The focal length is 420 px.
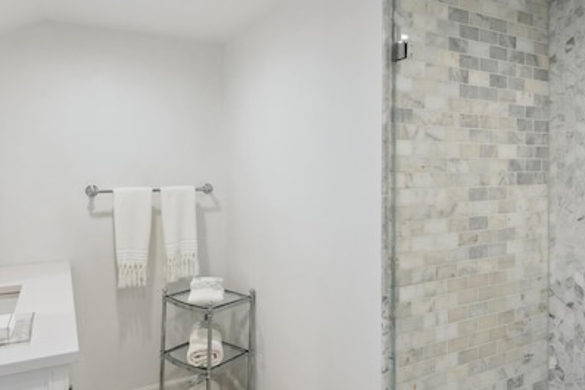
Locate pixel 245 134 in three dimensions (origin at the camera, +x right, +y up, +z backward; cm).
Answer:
(-26, 34, -237)

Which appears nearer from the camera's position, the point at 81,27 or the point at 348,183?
the point at 348,183

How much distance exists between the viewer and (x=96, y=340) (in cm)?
240

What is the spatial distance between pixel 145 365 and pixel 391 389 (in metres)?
1.65

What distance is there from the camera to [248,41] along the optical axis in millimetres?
2271

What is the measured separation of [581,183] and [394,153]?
630 mm

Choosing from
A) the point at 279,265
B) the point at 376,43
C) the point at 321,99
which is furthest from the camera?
the point at 279,265

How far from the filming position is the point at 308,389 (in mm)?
1852

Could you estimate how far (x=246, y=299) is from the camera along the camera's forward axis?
7.55ft

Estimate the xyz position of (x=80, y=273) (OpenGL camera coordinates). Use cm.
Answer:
(-114, -41, -234)

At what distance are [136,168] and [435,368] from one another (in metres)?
1.83

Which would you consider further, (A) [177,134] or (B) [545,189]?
(A) [177,134]

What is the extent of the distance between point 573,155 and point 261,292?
153 cm

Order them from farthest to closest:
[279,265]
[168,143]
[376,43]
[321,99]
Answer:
1. [168,143]
2. [279,265]
3. [321,99]
4. [376,43]

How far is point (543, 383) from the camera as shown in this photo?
155 cm

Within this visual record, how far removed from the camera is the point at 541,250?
1534mm

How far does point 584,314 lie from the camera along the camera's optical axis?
1.42m

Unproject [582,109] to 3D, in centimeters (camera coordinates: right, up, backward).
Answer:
(95, 28, -136)

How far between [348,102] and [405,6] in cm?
37

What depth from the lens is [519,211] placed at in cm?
149

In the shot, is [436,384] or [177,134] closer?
[436,384]

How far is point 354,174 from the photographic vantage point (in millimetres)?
1496

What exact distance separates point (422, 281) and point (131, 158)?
174 cm
